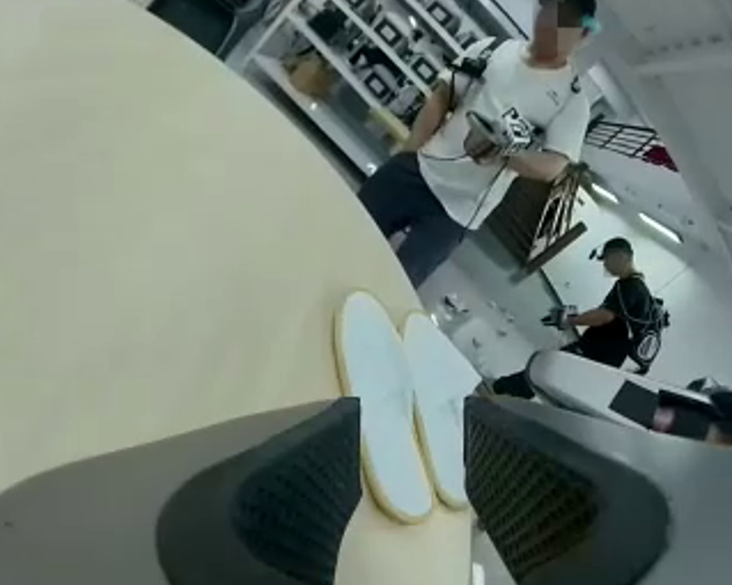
(1) Is the slippers seen at (388,404) nearer to the point the photo was taken from than the point at (324,129)?
Solution: Yes.
(2) Tell me how far into the scene the point at (639,56) sits, measured from the camera. Use centimeters. Round it. Say it as you would aloud.
Solution: Two hundred seventeen centimetres.
(3) If you measured from the camera, would the point at (131,212) or the point at (650,104) be closer?
Solution: The point at (131,212).
(4) Guess how far the point at (173,324) is from the lens. Use centimeters. Round it. Say it as you would aloud.
Solution: Twenty-six centimetres.
